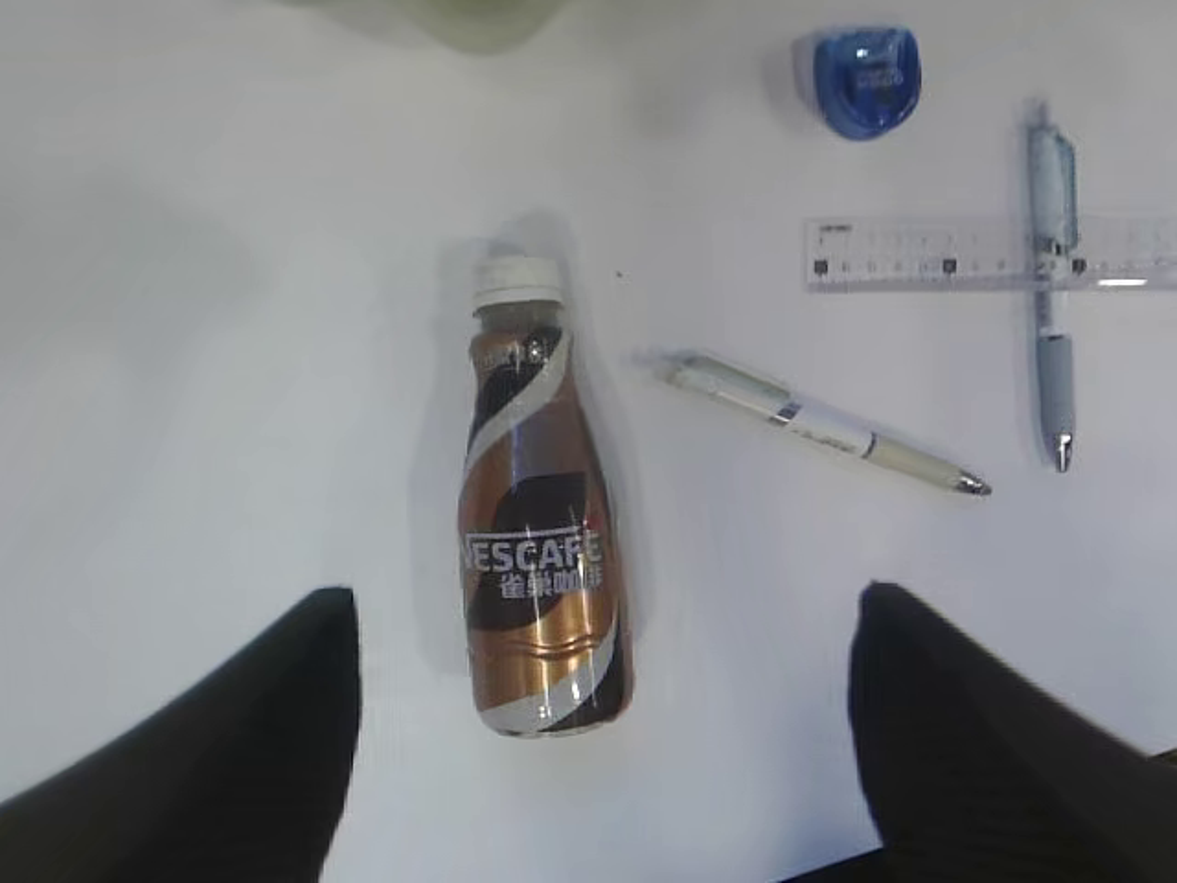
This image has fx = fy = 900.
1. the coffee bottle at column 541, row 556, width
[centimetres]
Looks like 5.0 cm.
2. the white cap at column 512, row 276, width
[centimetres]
Looks like 1.6 cm.
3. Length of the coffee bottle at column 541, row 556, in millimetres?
I'd say 161 mm.
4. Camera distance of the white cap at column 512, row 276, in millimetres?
It's 313 mm away.
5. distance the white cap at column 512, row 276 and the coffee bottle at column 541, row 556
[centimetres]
I get 9.6 cm.
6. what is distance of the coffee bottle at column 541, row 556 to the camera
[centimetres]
Close to 29.7 cm.
